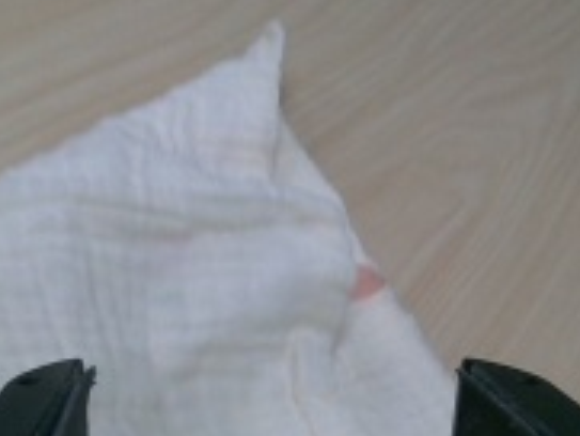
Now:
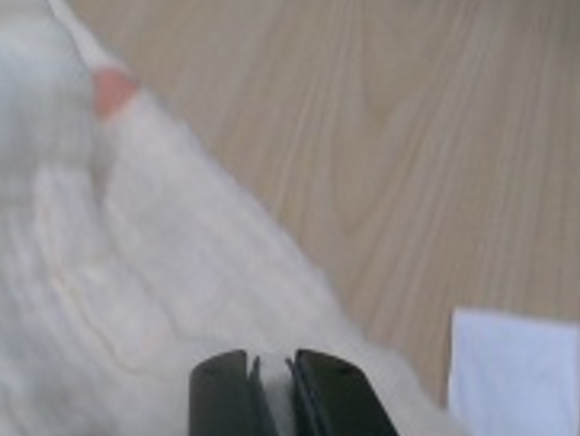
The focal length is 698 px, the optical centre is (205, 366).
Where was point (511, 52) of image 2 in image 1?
out of view
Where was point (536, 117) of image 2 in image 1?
out of view
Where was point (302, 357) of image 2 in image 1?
on the gripper
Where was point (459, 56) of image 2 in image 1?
out of view
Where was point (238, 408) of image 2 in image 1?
on the gripper
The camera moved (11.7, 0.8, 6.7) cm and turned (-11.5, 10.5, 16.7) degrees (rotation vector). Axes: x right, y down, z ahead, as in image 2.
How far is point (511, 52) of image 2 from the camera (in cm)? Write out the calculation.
In image 1: out of view, so can't triangulate
Depth ~ 21.7 cm
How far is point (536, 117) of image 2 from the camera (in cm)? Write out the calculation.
In image 1: out of view, so can't triangulate
Depth ~ 20.5 cm
